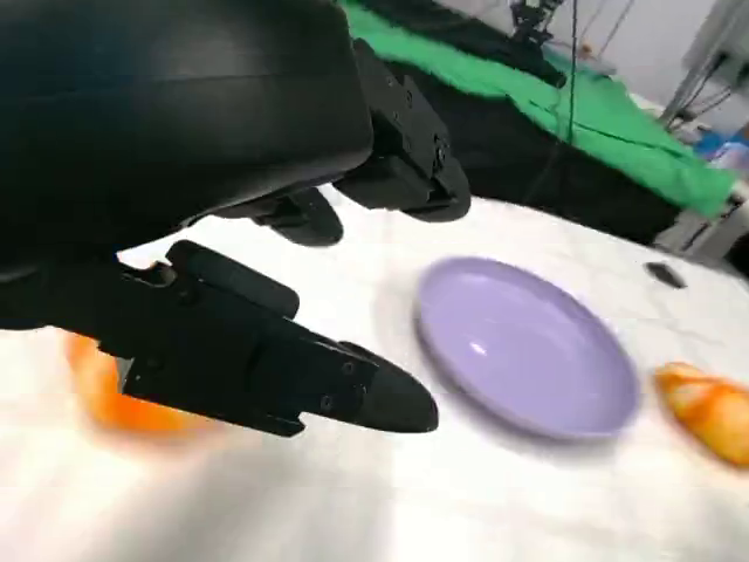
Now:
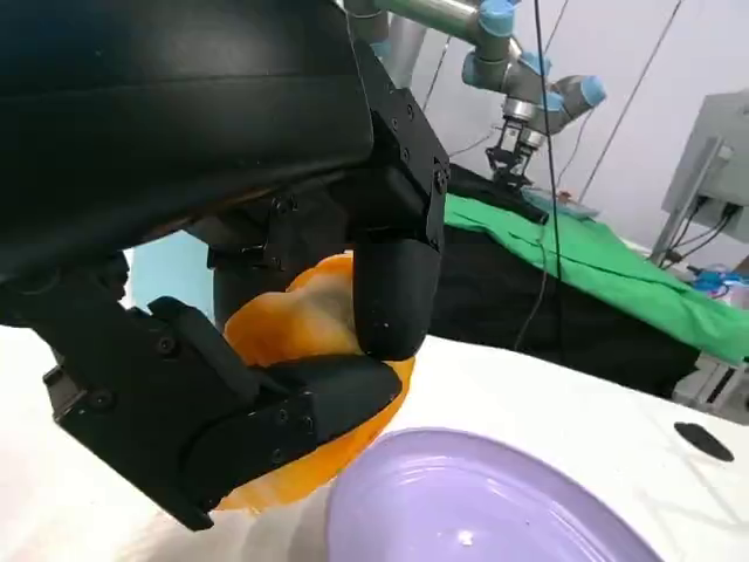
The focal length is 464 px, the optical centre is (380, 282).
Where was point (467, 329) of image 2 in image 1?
[485, 188]
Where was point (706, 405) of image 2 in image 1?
[679, 252]
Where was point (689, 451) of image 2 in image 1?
[652, 282]
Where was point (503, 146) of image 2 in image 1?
[528, 3]
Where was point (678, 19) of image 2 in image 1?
out of view
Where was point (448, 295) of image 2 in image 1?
[471, 158]
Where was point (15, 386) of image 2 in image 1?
[204, 230]
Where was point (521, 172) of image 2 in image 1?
[543, 28]
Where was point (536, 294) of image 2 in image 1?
[547, 157]
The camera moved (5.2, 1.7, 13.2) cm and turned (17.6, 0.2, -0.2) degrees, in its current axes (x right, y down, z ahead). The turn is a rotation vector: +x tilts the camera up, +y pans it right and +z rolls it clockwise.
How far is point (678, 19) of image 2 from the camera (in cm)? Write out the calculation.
Match in image 1: out of view, so can't triangulate
Depth by eye ≈ 169.8 cm
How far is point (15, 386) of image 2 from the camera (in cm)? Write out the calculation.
Match in image 1: (204, 230)
Lens distortion: small
With the camera's turn undone = (204, 230) rotated by (-17.6, -0.2, 0.2) degrees = (200, 373)
Shift in x = 200 − 15 = 185 px
Pixels from centre = 200 − 380 = -180 px
Depth = (focal length × move right − pixels from centre × move ahead) / shift = (464 × 5.2 − (-180) × 13.2) / 185 = (2412.8 − (-2376)) / 185 = 4788.8 / 185 = 25.9 cm
